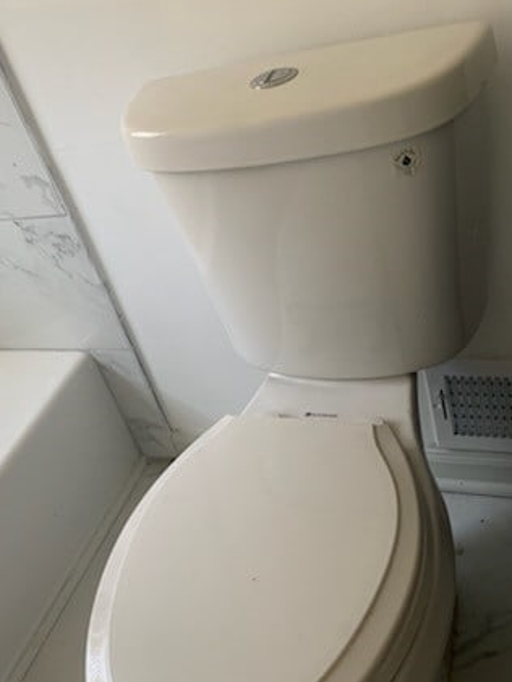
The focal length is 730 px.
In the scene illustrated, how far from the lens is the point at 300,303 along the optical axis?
3.02 ft

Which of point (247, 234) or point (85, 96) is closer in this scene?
point (247, 234)

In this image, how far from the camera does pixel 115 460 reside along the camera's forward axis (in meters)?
1.47

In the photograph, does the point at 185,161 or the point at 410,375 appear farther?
the point at 410,375

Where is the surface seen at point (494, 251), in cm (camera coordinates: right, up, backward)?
(32, 12, -101)

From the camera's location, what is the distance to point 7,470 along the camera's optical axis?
1190 millimetres

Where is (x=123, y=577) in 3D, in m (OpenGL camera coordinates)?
(-0.14, -0.26, -0.80)

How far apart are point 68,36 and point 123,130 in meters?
0.24

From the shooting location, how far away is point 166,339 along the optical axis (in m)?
1.31

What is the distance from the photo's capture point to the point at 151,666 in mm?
714

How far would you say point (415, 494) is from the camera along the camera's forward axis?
0.81m

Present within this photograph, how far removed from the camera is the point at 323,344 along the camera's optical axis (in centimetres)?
96

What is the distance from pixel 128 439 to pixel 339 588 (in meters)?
0.85

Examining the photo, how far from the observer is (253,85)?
2.70ft

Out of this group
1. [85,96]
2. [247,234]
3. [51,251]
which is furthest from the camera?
[51,251]

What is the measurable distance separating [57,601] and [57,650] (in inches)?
3.4

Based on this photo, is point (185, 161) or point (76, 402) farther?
point (76, 402)

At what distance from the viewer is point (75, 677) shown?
1.21 m

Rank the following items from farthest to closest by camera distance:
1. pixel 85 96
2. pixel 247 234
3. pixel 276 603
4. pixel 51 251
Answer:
1. pixel 51 251
2. pixel 85 96
3. pixel 247 234
4. pixel 276 603

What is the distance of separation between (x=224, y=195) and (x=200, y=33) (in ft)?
0.83

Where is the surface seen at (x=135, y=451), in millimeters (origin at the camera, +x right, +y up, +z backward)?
(-252, -229, -1528)

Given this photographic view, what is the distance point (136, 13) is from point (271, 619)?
749 millimetres

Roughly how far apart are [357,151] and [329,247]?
126mm
